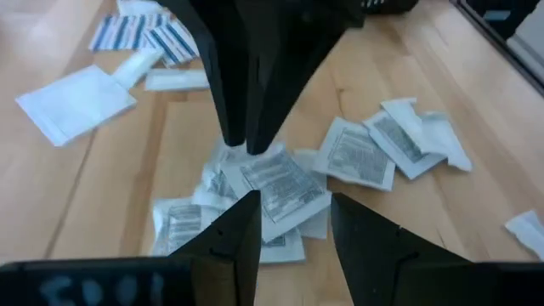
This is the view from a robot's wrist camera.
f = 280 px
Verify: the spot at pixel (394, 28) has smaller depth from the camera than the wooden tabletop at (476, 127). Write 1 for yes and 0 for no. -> 0
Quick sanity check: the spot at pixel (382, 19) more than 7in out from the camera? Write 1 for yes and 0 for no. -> 1
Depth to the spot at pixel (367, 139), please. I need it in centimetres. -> Roughly 19.1cm
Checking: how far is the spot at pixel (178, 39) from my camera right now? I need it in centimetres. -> Roughly 24.8cm
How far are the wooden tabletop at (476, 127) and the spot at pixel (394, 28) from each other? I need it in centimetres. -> Roughly 14.1cm
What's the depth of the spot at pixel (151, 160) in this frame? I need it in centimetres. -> Roughly 17.3cm
